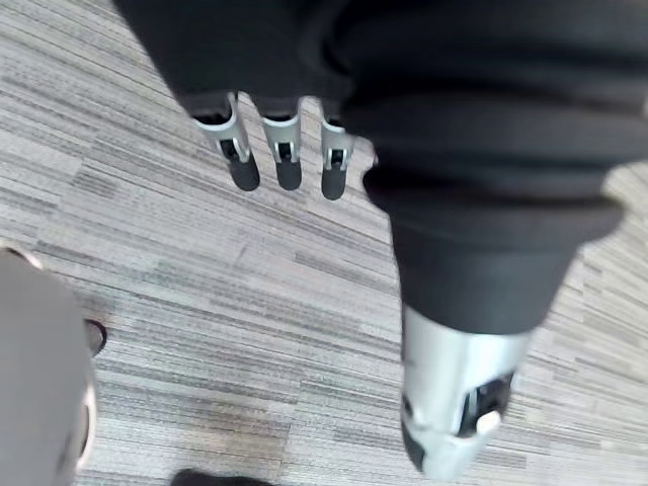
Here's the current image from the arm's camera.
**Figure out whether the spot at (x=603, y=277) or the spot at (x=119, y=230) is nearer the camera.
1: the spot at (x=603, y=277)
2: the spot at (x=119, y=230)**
2

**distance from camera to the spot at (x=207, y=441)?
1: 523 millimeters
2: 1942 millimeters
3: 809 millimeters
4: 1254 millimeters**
1

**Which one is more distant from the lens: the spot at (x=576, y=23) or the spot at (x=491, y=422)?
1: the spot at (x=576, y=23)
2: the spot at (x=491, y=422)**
2

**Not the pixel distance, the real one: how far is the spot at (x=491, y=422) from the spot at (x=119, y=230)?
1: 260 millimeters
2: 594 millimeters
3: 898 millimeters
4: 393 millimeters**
2

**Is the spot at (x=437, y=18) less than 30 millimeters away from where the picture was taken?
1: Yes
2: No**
2

